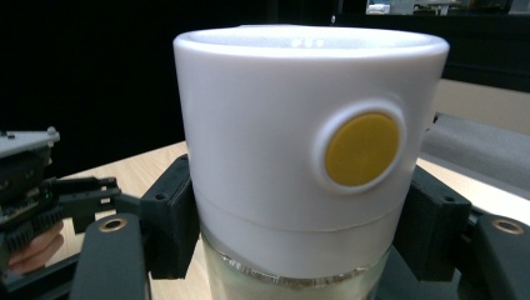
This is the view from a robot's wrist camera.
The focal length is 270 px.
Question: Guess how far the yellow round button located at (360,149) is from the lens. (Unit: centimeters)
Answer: 5.3 cm

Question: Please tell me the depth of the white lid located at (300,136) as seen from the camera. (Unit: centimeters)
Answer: 5.0 cm

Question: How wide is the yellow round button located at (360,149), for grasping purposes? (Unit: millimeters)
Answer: 16 mm

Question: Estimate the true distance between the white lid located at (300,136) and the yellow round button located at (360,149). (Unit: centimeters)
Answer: 1.2 cm

